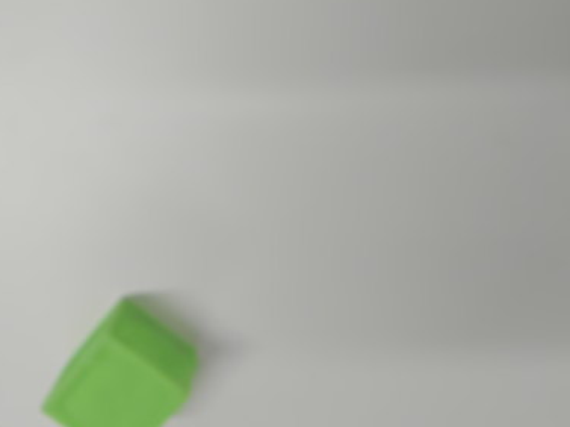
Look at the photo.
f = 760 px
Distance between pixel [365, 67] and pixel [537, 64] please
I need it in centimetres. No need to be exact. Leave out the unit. 9
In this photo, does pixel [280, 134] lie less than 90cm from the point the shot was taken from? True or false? true
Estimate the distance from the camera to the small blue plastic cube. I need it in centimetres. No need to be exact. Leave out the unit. not in this picture
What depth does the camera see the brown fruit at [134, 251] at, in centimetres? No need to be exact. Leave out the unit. brown fruit not visible
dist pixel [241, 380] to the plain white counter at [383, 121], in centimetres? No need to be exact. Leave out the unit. 16
